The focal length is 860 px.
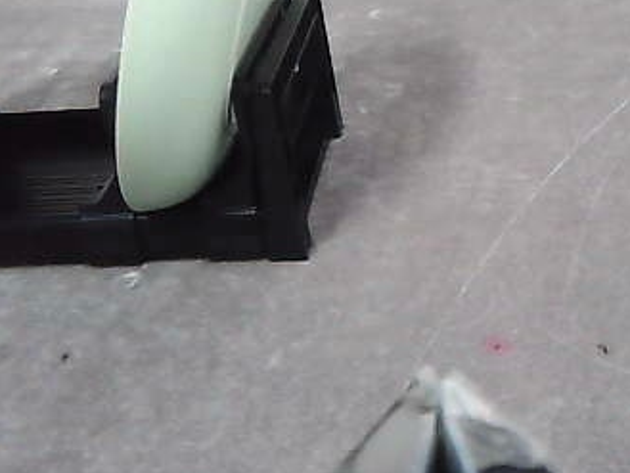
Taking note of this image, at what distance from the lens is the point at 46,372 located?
0.331m

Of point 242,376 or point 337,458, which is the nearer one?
point 337,458

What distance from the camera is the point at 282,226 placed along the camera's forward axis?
0.357 meters

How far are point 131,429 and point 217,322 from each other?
0.055 m

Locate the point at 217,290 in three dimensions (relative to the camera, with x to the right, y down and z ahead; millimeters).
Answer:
(-39, 21, 355)

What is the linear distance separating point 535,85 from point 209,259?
0.672 ft

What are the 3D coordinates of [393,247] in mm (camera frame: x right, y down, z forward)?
(32, 5, 359)

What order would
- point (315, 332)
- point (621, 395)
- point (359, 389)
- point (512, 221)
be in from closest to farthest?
point (621, 395), point (359, 389), point (315, 332), point (512, 221)

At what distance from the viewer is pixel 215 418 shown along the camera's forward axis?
29.7cm

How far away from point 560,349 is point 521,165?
0.126m

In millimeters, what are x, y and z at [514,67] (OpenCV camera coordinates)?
(112, -96, 479)

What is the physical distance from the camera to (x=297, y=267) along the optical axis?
35.9 centimetres

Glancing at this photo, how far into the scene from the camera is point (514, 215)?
14.23 inches

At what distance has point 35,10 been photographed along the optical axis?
0.673m

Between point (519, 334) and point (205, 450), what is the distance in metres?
0.114

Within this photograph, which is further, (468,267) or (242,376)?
(468,267)

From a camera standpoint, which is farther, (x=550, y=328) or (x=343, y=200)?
(x=343, y=200)

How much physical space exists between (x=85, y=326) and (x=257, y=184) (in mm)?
85

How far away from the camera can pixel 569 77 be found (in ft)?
1.501

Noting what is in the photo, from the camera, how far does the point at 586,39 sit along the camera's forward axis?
49.3cm

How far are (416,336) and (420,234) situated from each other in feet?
0.210

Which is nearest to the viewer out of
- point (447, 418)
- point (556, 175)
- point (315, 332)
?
point (447, 418)

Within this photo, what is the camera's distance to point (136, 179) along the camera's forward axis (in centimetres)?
32.4
